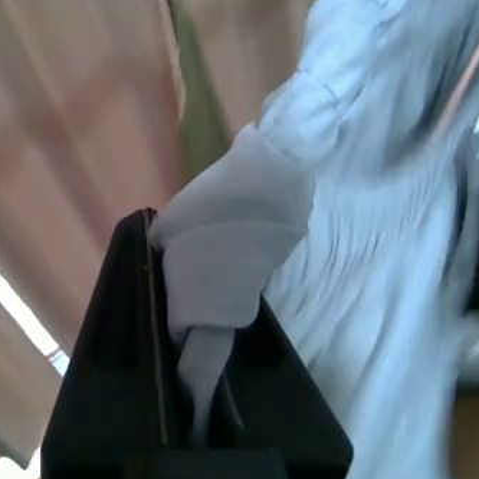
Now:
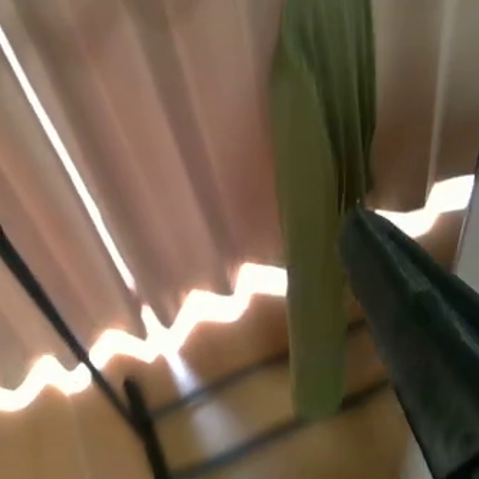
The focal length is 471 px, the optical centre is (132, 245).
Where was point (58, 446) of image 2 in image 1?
out of view
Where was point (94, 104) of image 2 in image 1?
[8, 231]
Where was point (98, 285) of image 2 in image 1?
[37, 387]
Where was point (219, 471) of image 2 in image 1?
out of view
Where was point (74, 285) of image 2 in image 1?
[12, 392]
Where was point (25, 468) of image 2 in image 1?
out of view
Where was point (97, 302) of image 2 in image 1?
[38, 403]
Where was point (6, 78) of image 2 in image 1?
out of view
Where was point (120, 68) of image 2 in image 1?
[28, 198]
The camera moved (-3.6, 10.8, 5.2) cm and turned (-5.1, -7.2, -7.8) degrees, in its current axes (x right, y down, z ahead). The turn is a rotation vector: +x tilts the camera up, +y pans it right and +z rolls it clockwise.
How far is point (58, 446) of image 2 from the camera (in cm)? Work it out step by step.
Same point in image 1: out of view, so can't triangulate
Depth ≈ 108.3 cm
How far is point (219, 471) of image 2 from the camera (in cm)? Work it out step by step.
Same point in image 1: out of view, so can't triangulate
Depth ≈ 94.9 cm
